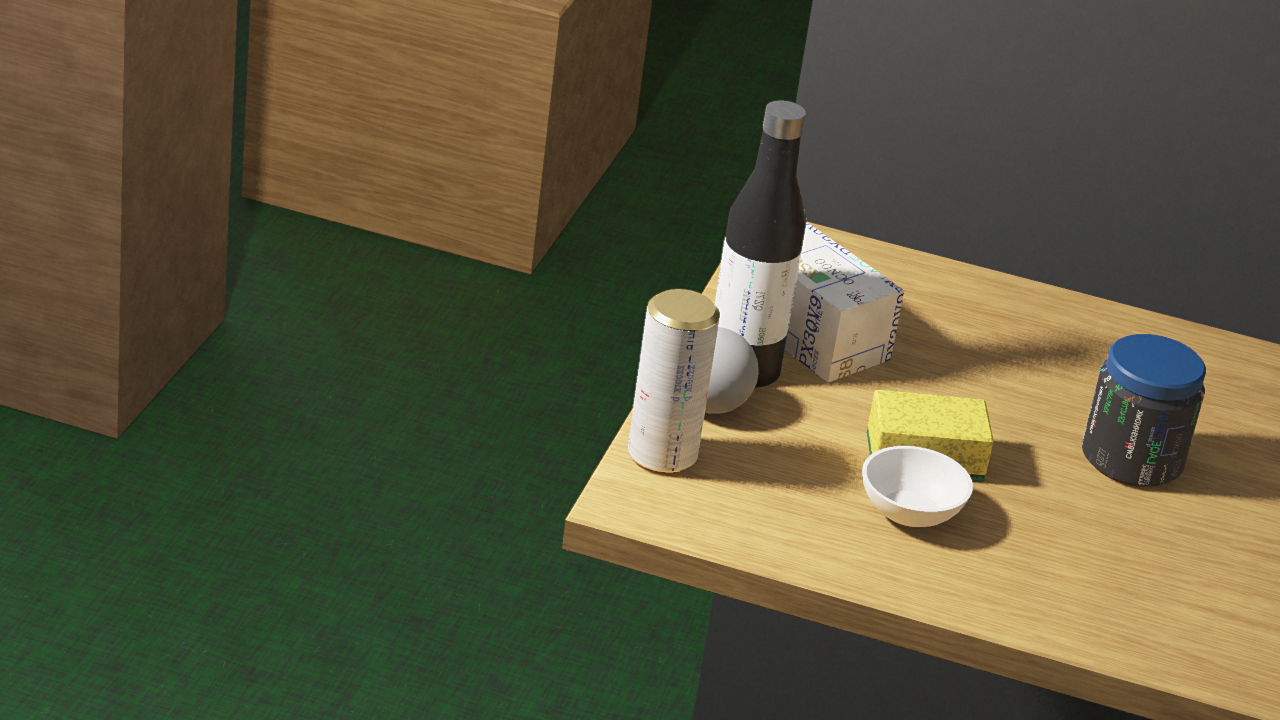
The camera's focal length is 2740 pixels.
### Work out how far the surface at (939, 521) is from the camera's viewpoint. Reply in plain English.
From the look of it, the surface at (939, 521) is 6.6 ft from the camera.

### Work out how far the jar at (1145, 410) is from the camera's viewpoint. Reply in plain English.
From the look of it, the jar at (1145, 410) is 6.8 ft from the camera.

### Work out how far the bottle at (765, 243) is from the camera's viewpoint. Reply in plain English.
From the look of it, the bottle at (765, 243) is 6.8 ft from the camera.

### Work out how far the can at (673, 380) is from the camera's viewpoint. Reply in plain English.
From the look of it, the can at (673, 380) is 6.5 ft from the camera.

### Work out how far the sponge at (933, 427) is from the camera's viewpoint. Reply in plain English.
From the look of it, the sponge at (933, 427) is 6.8 ft from the camera.

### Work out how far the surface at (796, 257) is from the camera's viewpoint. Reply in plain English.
From the look of it, the surface at (796, 257) is 6.9 ft from the camera.

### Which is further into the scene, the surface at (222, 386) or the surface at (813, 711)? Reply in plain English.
Between the surface at (222, 386) and the surface at (813, 711), the more distant from the lens is the surface at (222, 386).

